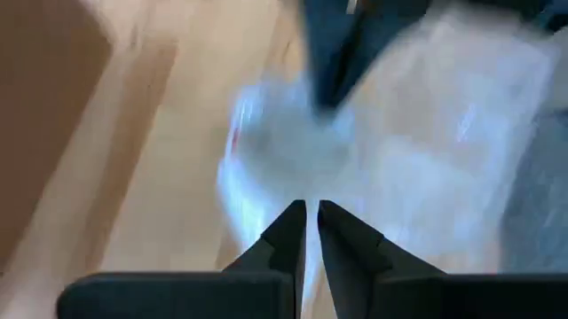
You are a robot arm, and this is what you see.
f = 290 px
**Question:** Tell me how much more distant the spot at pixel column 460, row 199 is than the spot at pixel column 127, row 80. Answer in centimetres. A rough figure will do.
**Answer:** about 5 centimeters

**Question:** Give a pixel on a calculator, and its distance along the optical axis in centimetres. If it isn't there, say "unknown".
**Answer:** unknown

